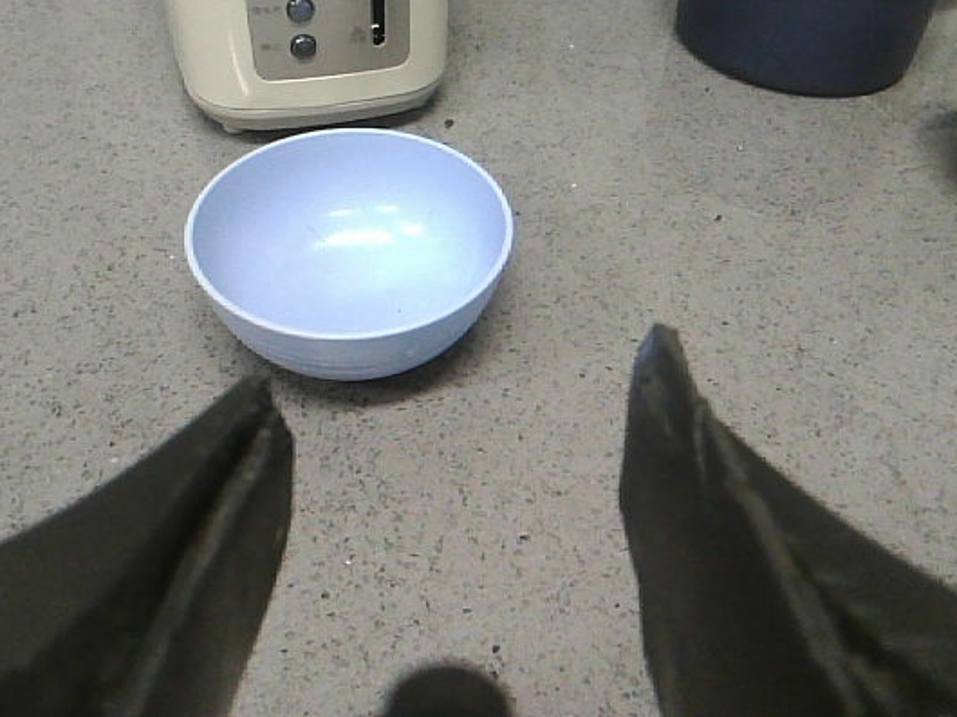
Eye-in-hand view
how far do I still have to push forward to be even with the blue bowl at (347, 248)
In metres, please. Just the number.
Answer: 0.296
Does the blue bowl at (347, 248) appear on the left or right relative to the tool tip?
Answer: left
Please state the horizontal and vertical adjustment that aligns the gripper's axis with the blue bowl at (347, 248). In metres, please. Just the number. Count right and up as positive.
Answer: (-0.055, -0.075)
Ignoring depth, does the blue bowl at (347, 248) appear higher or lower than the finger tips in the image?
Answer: higher
